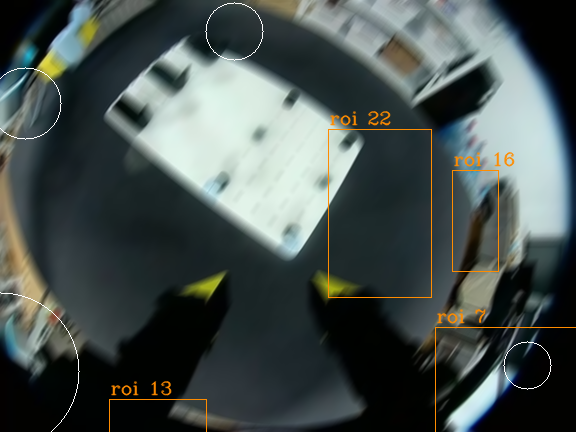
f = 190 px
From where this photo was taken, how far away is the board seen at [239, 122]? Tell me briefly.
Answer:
I'd say 18.1 centimeters.
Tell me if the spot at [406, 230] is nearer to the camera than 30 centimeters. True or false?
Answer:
True.
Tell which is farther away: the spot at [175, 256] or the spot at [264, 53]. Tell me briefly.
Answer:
The spot at [264, 53].
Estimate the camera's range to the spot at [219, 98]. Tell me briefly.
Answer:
The depth is 17.8 centimeters.
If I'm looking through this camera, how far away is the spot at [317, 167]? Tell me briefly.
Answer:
The camera is 19.5 centimeters from the spot at [317, 167].
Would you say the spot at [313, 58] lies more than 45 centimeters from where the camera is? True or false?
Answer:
False.
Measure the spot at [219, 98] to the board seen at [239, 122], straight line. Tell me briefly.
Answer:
The distance is about 3.9 centimeters.
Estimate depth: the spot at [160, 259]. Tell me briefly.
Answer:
Close to 16.7 centimeters.
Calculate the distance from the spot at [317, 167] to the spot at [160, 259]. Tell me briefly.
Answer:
Somewhere around 19.1 centimeters.
